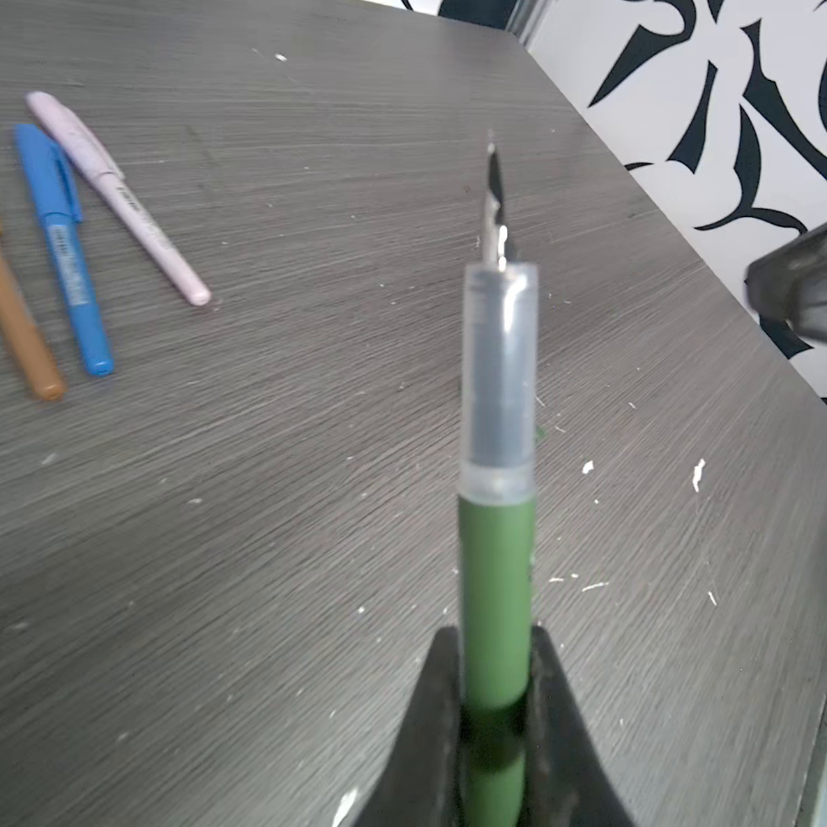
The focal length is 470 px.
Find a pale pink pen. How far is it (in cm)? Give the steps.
Location: (63, 125)
Opposite edges: (37, 91), (206, 302)
Apparent size = √((206 - 37)² + (302 - 91)²) = 270 px
Physical size ≈ 14.4 cm
Depth = focal length × physical size / apparent size = 470 × 14.4 / 270 = 25.1 cm
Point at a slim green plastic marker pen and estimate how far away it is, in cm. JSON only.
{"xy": [495, 645], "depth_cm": 6.7}
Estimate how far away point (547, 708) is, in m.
0.071
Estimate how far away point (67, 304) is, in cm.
21.1
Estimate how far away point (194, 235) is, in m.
0.265
